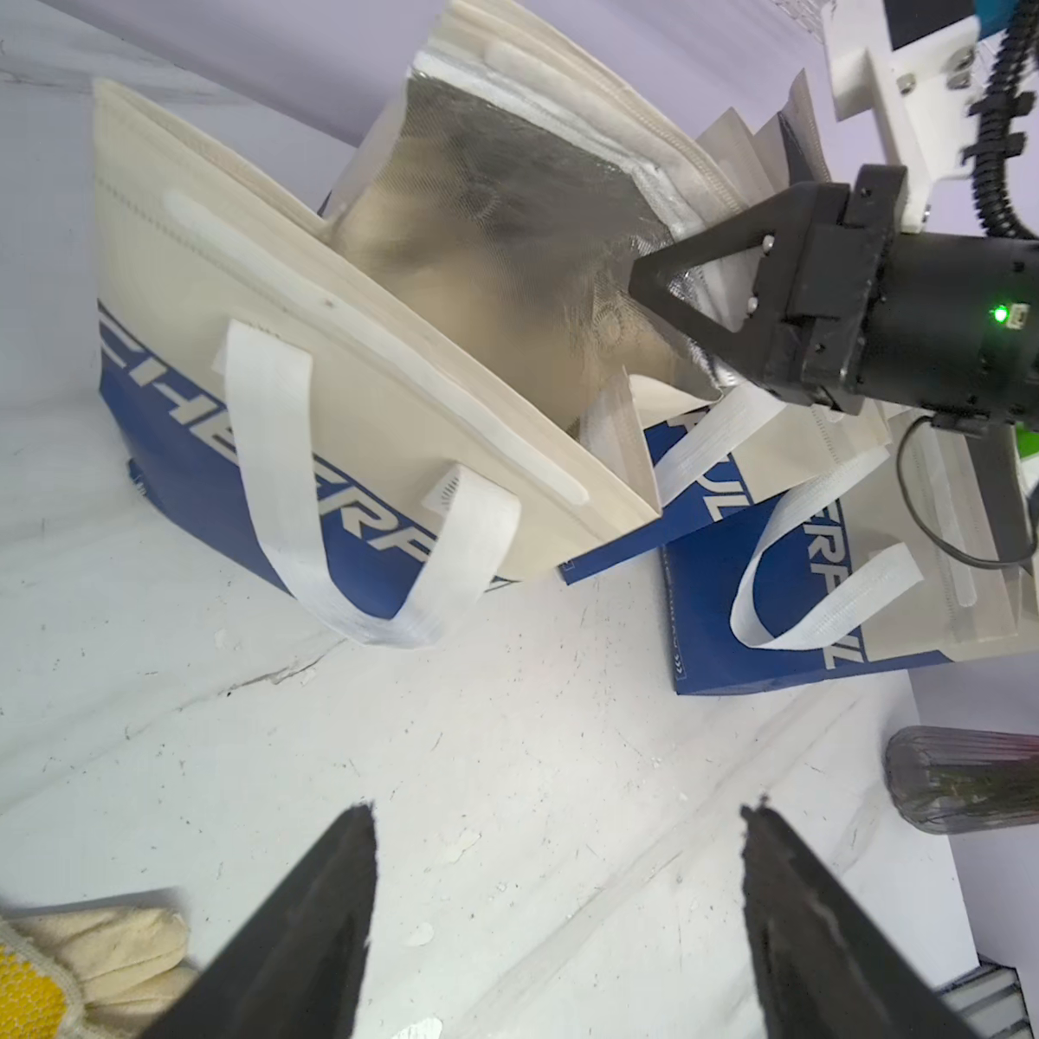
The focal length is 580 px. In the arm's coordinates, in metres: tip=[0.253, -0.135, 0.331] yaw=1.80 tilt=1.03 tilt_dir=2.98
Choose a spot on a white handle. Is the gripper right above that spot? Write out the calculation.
White handle: pixel (271, 370)
Going straight down, the gripper lands at: (267, 820)
Error right in the picture ≈ -0.057 m
Error up in the picture ≈ 0.109 m
Picture right, in the arm's axes = (cos(yaw), sin(yaw)) = (cos(1.80), sin(1.80)) = (-0.227, 0.974)
Picture up, in the arm's axes = (-sin(yaw), cos(yaw)) = (-0.974, -0.227)
Move = error right · picture right + error up · picture up = -0.057 · (-0.227, 0.974) + 0.109 · (-0.974, -0.227) = (-0.093, -0.080) m
Goal = tip + move = (0.253, -0.135) + (-0.093, -0.080) = (0.160, -0.215) m
Length of the move = √((-0.093)² + (-0.080)²) = 0.123 m
Lined up (within 0.02 m)? 0.123 ≥ 0.02, so no
